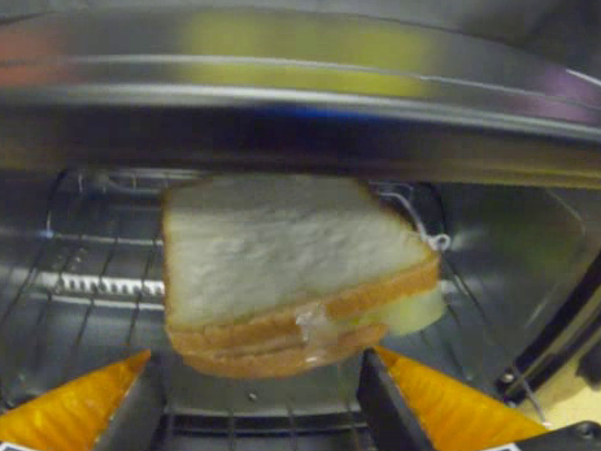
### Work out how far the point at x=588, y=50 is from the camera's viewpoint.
20.0in

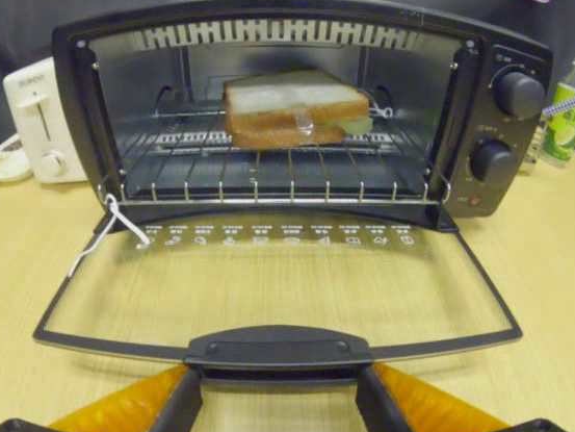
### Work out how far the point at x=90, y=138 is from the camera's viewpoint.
7.6in

